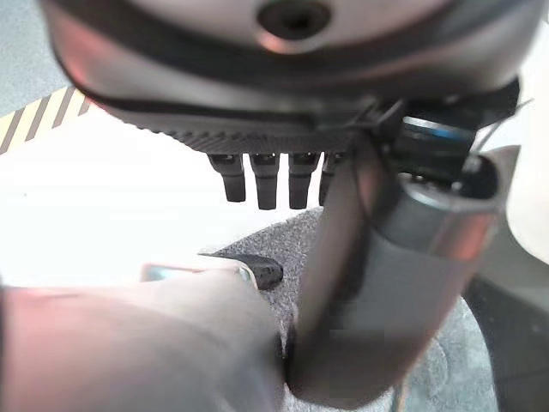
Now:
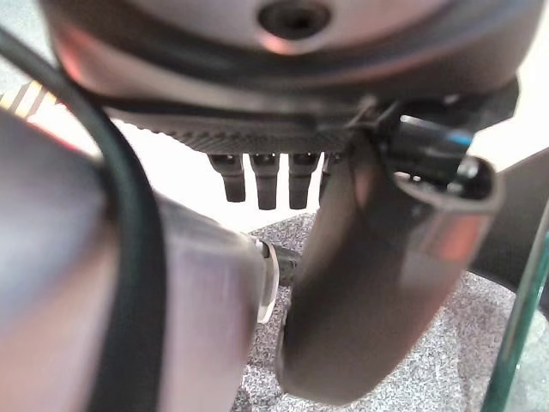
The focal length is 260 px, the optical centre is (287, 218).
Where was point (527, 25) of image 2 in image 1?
on the gripper
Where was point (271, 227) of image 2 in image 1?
[246, 239]
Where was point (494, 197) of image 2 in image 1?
on the gripper
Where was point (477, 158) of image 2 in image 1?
on the gripper
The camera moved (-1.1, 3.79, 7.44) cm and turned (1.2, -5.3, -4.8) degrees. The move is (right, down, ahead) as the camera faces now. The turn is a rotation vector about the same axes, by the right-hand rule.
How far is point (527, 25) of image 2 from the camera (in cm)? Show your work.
In image 1: it moves with the camera, so can't triangulate
Estimated depth ≈ 4.6 cm
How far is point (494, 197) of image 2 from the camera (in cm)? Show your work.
In image 1: it moves with the camera, so can't triangulate
Estimated depth ≈ 5.7 cm
